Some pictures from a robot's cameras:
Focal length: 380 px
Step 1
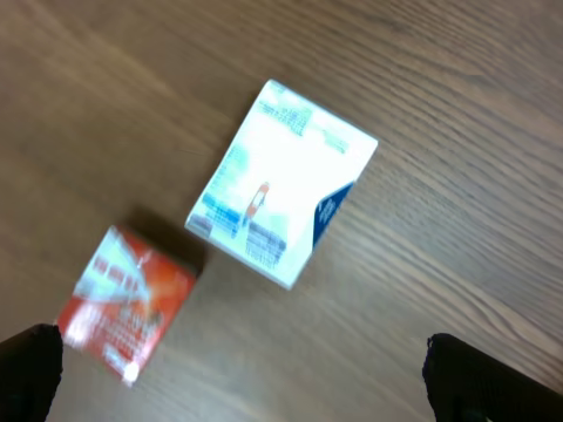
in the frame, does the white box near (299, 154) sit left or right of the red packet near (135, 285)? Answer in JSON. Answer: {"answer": "right"}
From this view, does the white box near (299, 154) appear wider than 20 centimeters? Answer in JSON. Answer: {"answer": false}
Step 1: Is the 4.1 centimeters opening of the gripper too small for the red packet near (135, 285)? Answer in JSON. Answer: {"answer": true}
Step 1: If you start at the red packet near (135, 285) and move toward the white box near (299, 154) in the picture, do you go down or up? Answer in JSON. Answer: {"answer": "up"}
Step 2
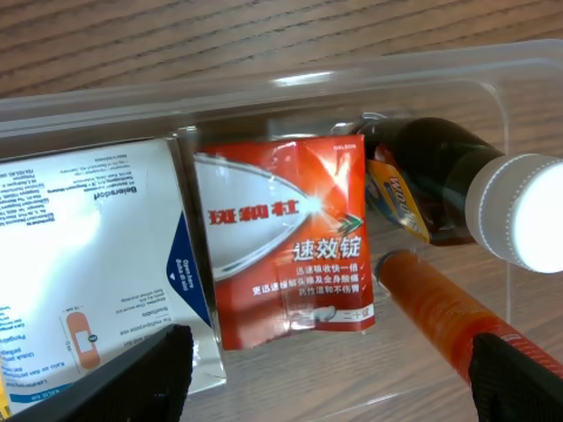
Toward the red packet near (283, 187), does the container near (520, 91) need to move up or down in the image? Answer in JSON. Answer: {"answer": "down"}
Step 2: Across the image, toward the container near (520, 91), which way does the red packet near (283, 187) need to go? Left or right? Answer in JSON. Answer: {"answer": "right"}
